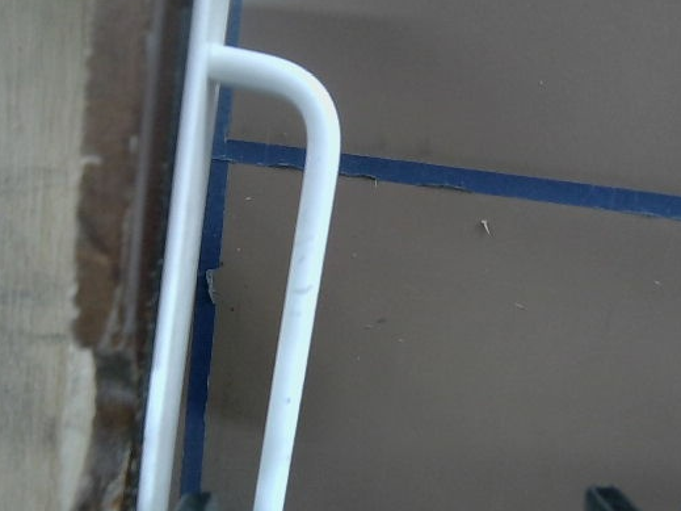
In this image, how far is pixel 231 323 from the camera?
282mm

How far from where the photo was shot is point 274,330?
0.920ft

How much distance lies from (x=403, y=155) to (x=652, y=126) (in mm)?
105

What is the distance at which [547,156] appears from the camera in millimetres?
261

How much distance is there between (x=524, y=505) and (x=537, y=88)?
0.616ft

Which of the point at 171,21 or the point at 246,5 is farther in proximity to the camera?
the point at 246,5

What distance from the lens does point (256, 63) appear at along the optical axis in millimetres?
179

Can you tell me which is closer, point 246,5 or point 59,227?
point 59,227

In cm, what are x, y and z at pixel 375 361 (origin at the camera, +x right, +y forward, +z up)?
(1.6, 27.7, -4.9)

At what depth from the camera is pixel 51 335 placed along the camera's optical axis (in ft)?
0.578

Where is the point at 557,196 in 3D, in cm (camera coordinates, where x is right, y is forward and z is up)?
(9.3, 26.2, 2.5)

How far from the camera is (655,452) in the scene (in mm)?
270

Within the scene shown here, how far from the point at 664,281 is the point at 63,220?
237 millimetres

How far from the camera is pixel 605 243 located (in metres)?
0.262

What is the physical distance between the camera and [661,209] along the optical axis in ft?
0.849

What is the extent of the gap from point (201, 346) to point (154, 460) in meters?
0.114

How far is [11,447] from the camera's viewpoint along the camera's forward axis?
0.591 ft

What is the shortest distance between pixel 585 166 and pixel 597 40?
0.051 metres

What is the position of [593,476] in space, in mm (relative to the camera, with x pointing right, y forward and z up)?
(116, 274, -101)

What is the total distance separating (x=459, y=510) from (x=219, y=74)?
22.0cm
